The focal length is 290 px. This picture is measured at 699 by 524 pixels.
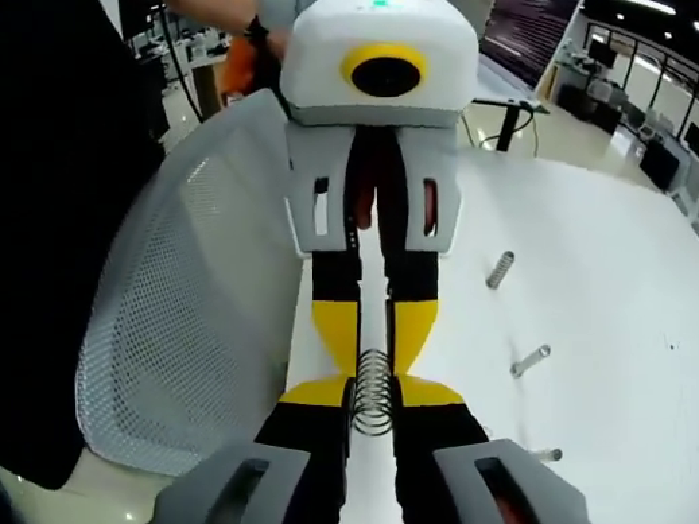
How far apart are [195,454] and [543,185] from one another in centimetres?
64.6

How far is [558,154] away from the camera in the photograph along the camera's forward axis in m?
2.104

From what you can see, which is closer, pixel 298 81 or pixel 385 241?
pixel 298 81

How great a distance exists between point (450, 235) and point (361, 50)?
0.087 meters

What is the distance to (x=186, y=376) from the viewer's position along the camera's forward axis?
17.9cm

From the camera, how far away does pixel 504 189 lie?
17.20 inches

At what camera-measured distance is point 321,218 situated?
127 millimetres

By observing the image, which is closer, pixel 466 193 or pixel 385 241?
pixel 385 241

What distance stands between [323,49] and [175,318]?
21.2 cm

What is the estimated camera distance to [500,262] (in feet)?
0.922

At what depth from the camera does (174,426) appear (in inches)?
5.50

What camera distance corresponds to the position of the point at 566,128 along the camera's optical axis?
2617 millimetres

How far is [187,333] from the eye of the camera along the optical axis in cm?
20.2

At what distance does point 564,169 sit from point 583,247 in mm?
277

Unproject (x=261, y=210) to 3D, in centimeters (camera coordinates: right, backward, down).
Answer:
(-11.2, -34.8, -6.4)

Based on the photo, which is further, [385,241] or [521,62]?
[521,62]

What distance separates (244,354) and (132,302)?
125mm

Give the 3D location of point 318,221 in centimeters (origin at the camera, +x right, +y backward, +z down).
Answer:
(-1.4, -12.8, -1.8)

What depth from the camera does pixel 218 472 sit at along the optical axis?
0.156 ft

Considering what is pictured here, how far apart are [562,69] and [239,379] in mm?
5351

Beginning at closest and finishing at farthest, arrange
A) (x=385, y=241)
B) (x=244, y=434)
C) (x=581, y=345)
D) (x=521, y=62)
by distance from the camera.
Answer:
(x=385, y=241) → (x=244, y=434) → (x=581, y=345) → (x=521, y=62)

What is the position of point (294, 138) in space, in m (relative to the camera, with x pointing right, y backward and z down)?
(-0.027, -0.124, -0.058)

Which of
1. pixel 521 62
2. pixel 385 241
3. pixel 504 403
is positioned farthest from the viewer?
pixel 521 62
